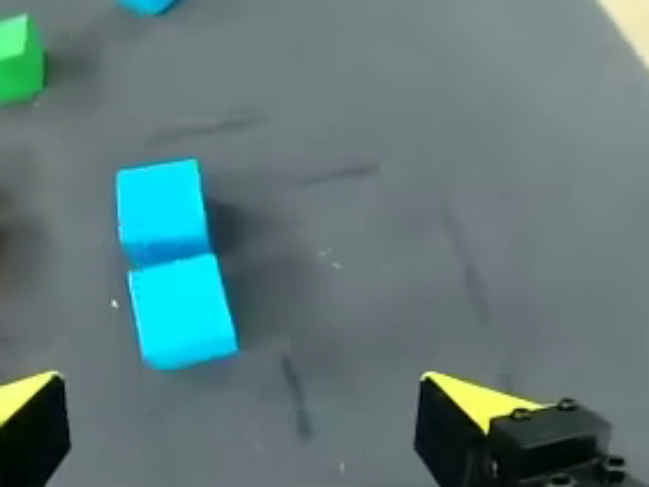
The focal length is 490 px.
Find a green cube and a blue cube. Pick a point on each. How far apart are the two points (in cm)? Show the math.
Green cube: at (10, 51), depth ≈ 20.4 cm
Blue cube: at (185, 328), depth ≈ 14.9 cm
Offset in the image plane ≈ 14.9 cm
Depth offset = 20.4 - 14.9 = 5.5 cm
Distance = √(offset in the image plane² + depth offset²) = √(14.9² + 5.5²) = 15.9 cm
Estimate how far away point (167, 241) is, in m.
0.165
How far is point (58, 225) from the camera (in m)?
0.196
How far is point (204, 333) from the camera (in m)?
0.148
